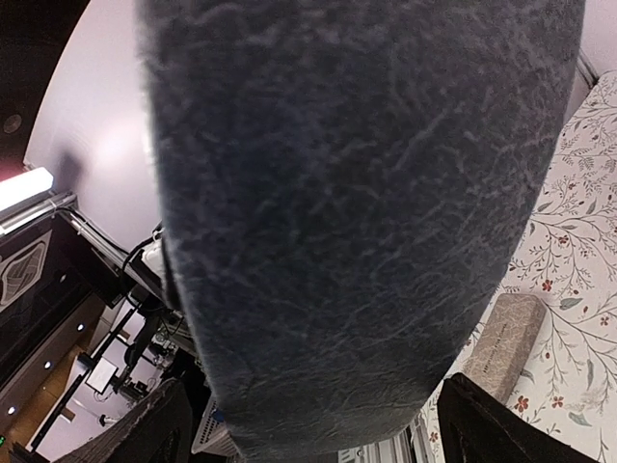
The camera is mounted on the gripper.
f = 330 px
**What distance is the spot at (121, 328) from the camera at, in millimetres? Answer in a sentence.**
The depth of the spot at (121, 328) is 3825 mm.

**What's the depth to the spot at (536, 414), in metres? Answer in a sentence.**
The camera is separated from the spot at (536, 414) by 0.260 m.

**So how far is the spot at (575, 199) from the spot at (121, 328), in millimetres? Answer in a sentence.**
The estimated distance from the spot at (121, 328) to the spot at (575, 199) is 4740 mm.

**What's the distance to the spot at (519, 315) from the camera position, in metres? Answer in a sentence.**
The spot at (519, 315) sits 0.337 m from the camera.

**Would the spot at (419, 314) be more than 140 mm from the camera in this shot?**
no

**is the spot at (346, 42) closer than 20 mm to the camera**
no

